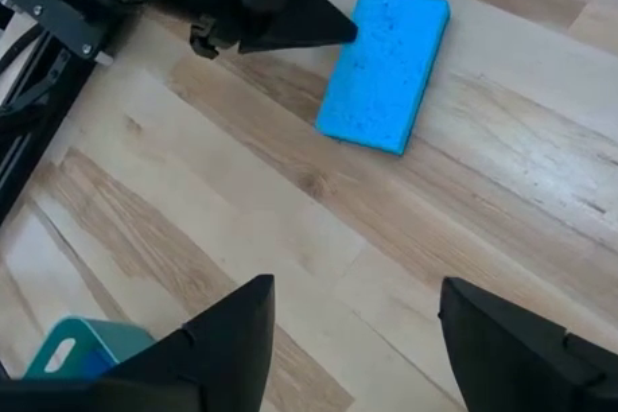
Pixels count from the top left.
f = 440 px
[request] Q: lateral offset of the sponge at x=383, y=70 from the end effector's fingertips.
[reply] Right 3.3 centimetres.
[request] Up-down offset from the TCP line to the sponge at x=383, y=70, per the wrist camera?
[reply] Up 4.6 centimetres.
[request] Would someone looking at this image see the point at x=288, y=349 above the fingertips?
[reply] No.
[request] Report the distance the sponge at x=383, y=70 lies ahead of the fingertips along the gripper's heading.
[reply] 21.9 centimetres.
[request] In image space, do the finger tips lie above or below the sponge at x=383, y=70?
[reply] Below.
